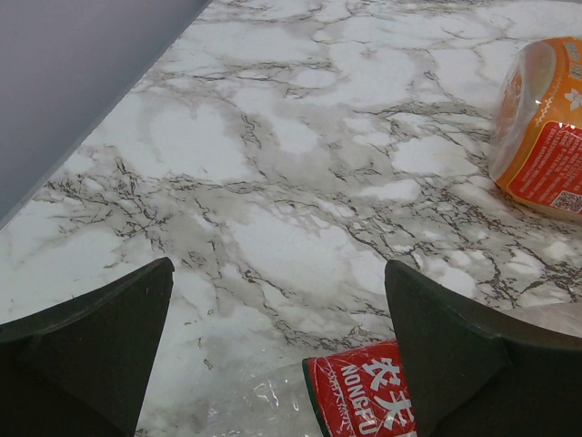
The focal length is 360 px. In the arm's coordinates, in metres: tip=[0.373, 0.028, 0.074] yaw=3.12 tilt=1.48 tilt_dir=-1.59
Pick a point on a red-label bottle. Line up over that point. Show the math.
Red-label bottle: pixel (359, 401)
Where the gripper would land: (286, 319)
Error right in the image ~ 0.030 m
Error up in the image ~ -0.049 m
Image right, in the arm's axes = (cos(yaw), sin(yaw)) = (cos(3.12), sin(3.12)) = (-1.000, 0.022)
Image up, in the arm's axes = (-sin(yaw), cos(yaw)) = (-0.022, -1.000)
Move = error right * image right + error up * image up = 0.030 * (-1.000, 0.022) + (-0.049) * (-0.022, -1.000) = (-0.029, 0.050) m
Target = tip + move = (0.373, 0.028) + (-0.029, 0.050) = (0.344, 0.078) m
Distance to move = sqrt((-0.029)**2 + 0.050**2) = 0.058 m
Lined up before the move (within 0.02 m)? 0.058 >= 0.02, so no
